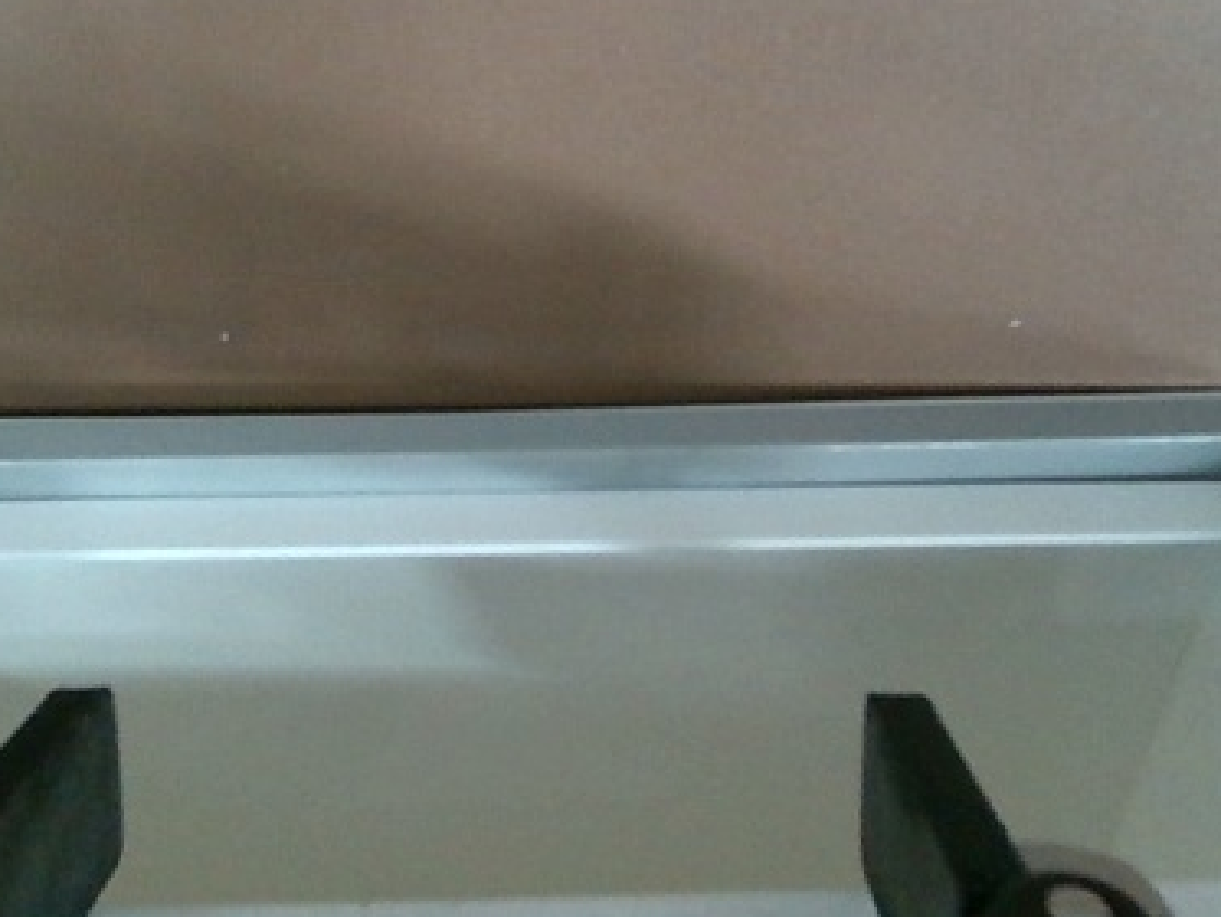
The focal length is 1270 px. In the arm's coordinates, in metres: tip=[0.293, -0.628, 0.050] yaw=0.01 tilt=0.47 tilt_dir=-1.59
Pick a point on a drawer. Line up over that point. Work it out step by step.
Drawer: at (463, 571)
Going straight down, the gripper lands at: (502, 596)
Offset right in the picture ≈ -0.005 m
Offset up in the picture ≈ 0.005 m
Picture right, in the arm's axes = (cos(yaw), sin(yaw)) = (cos(0.01), sin(0.01)) = (1.000, 0.010)
Picture up, in the arm's axes = (-sin(yaw), cos(yaw)) = (-0.010, 1.000)
Move = offset right × picture right + offset up × picture up = -0.005 × (1.000, 0.010) + 0.005 × (-0.010, 1.000) = (-0.005, 0.005) m
Target = tip + move = (0.293, -0.628) + (-0.005, 0.005) = (0.288, -0.623) m
Length of the move = √((-0.005)² + 0.005²) = 0.007 m
Lined up before moving (within 0.02 m)? 0.007 < 0.02, so yes
